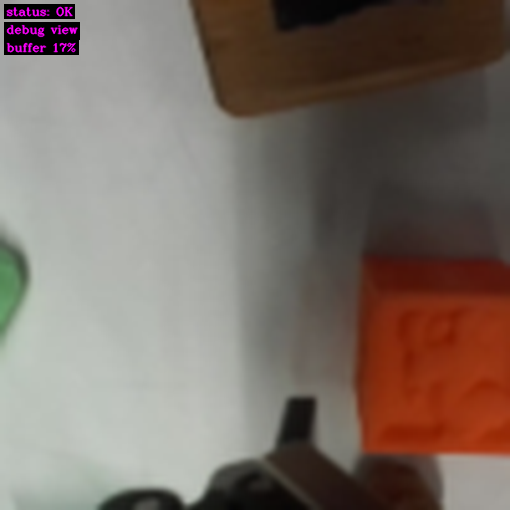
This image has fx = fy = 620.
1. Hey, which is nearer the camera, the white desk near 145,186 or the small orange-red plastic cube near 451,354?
The small orange-red plastic cube.
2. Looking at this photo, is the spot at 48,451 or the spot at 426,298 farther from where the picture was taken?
The spot at 48,451.
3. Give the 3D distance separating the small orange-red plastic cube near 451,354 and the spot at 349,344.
Approx. 6.0 centimetres.
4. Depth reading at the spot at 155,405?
Approx. 25.4 centimetres.
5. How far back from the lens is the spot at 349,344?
Approx. 24.0 centimetres.
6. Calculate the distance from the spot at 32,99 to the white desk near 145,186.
Approx. 4.6 centimetres.
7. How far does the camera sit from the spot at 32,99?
Approx. 23.8 centimetres.
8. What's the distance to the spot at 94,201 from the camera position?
Approx. 24.2 centimetres.
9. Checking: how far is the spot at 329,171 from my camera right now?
Approx. 22.9 centimetres.
